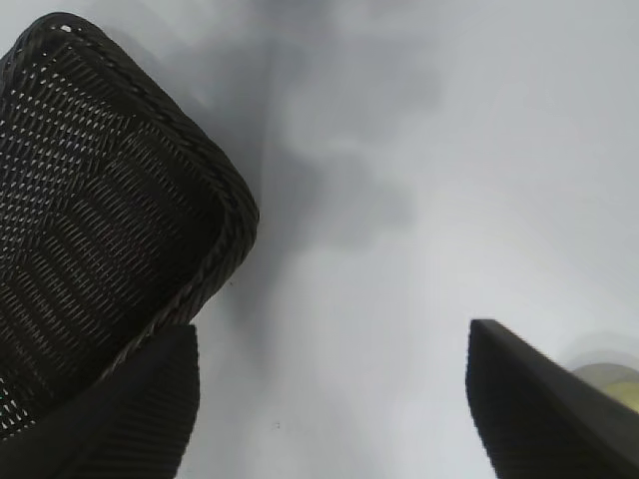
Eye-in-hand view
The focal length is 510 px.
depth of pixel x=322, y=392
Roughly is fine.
350 mm
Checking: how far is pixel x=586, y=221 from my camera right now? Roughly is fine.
325 mm
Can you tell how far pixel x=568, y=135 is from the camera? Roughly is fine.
335 mm
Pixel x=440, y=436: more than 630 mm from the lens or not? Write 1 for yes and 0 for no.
0
